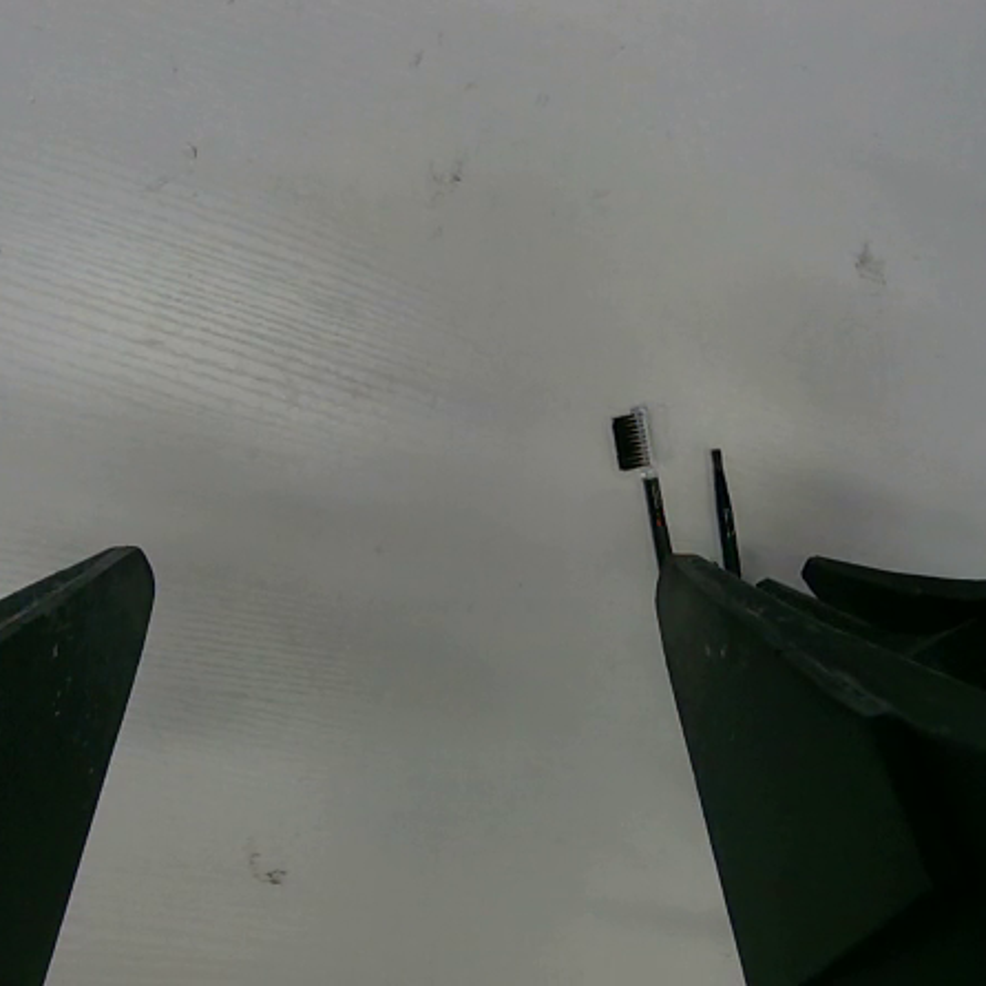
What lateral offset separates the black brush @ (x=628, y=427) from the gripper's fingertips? right: 0.082 metres
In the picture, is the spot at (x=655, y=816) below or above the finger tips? below
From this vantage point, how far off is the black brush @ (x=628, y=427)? 0.349 metres
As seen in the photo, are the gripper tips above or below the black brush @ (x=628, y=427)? below
